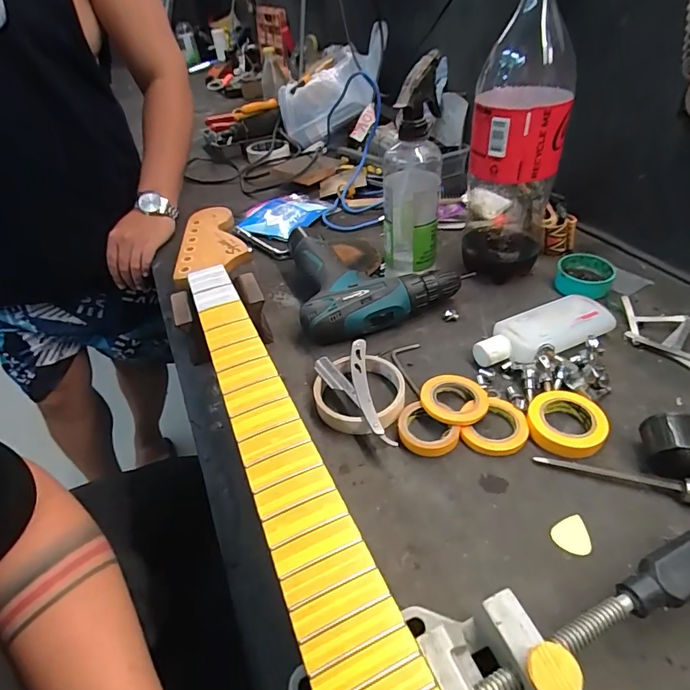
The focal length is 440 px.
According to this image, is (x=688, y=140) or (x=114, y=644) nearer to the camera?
(x=114, y=644)

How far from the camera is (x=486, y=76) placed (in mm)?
436

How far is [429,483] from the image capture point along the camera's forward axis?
35.5 centimetres

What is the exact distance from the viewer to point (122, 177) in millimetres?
758

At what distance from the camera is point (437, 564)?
30.8 centimetres

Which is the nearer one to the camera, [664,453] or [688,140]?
[664,453]

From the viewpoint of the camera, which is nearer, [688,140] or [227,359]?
[227,359]

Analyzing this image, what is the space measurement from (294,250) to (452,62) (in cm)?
49.1

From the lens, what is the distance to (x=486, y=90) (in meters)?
0.454

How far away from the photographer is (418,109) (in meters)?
0.458

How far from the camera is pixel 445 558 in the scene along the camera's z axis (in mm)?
311

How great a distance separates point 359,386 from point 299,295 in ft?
0.683

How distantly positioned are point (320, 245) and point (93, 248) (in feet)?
1.757

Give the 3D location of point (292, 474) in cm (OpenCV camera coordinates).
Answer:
(-3.5, 8.7, 29.6)

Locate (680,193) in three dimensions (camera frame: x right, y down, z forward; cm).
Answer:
(38.6, -17.4, 51.0)

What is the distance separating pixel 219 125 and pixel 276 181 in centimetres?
40.1

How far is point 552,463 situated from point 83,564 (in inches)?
14.97

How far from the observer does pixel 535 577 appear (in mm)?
295

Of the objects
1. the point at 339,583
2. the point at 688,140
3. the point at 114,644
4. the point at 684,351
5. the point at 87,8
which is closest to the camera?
the point at 339,583

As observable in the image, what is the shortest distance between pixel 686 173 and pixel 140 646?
2.288 ft

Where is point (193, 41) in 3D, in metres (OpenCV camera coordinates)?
(-0.717, -1.439, 2.101)

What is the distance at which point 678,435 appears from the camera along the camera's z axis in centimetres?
32.9

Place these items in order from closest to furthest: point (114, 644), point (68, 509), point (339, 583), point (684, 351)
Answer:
point (339, 583)
point (114, 644)
point (68, 509)
point (684, 351)
